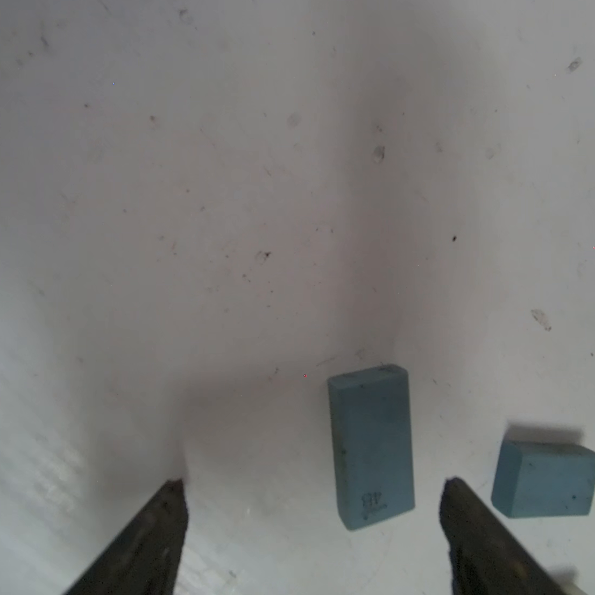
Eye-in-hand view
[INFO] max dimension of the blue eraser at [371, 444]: 5 centimeters
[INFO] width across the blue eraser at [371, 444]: 3 centimeters
